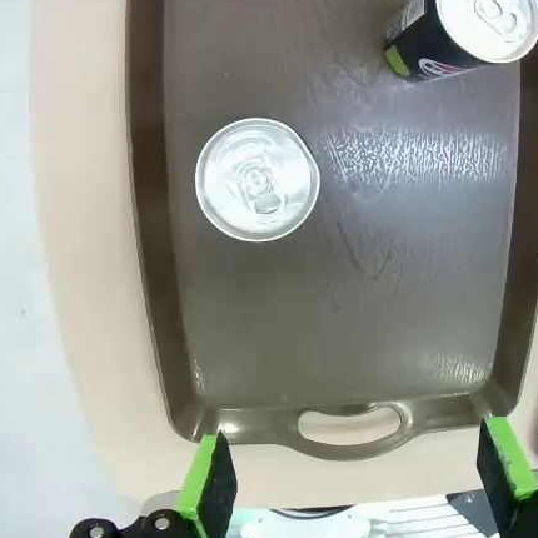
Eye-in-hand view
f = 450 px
To tow the black-and-green can seen at (468, 30) further from the centre of the photo, which side of it should the rope be tied to, left or right?
Right
To make space for a caption beside the grey patterned can seen at (258, 179), away from the black-and-green can seen at (468, 30), should the image be padded on the left or right edge?
Left
